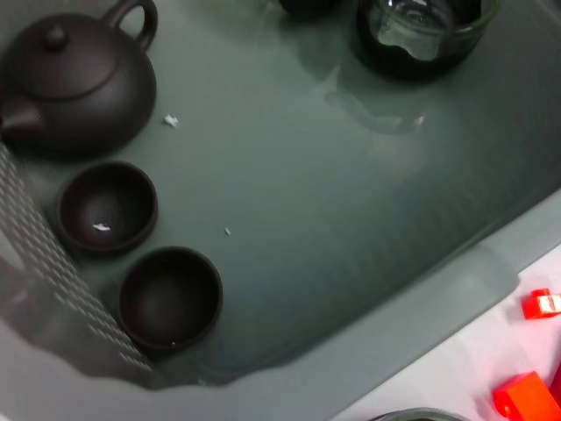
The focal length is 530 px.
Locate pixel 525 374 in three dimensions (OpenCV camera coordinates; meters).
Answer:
(0.123, 0.079, 0.264)

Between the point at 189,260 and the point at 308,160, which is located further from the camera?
the point at 308,160

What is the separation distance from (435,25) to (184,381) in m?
0.253

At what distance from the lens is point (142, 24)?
32.5 cm

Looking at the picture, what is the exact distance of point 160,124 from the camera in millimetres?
304

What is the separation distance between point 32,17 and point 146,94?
0.075 meters

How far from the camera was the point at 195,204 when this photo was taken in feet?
0.945

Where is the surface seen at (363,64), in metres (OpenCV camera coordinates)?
(0.054, -0.091, 0.327)

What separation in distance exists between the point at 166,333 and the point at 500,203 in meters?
0.193

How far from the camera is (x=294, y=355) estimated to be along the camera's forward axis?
262mm

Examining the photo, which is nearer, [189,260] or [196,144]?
[189,260]

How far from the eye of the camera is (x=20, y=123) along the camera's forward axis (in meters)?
0.255

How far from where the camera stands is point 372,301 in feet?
0.901

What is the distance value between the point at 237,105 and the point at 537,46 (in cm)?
19.5

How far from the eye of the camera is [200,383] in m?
0.254

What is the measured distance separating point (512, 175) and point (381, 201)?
7.8 centimetres

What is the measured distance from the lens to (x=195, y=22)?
1.085 feet

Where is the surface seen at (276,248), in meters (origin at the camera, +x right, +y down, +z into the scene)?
(0.001, 0.018, 0.282)

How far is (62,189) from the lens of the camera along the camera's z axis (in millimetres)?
262

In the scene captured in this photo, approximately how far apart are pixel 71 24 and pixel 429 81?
0.204 meters
